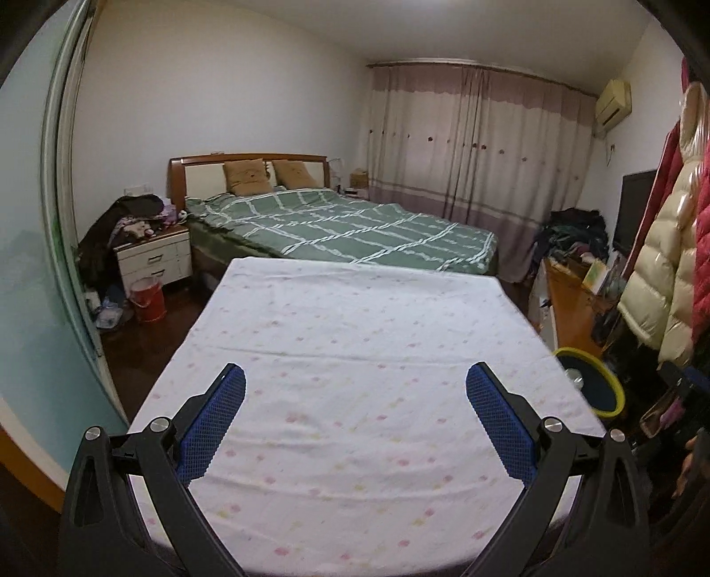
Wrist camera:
Q1. Which one is deeper in the image, the red bucket at pixel x=148, y=300 or the point at x=451, y=404?
A1. the red bucket at pixel x=148, y=300

Q2. Where along the depth axis is the cluttered nightstand at pixel x=154, y=254, counting from the camera? Report lengths in feet. A rough figure will do. Write numbers in words.
A2. five feet

Q3. What's the as-the-crow-flies distance from the red bucket at pixel x=148, y=300 to the point at x=371, y=374? Report lengths in feet. A rough figure will do. Write numbers in words.
A3. six feet

Q4. Looking at this photo, what's the depth of the green checked quilt at pixel x=337, y=226? Report lengths in feet. A rough figure will do. Write numbers in words.
A4. six feet

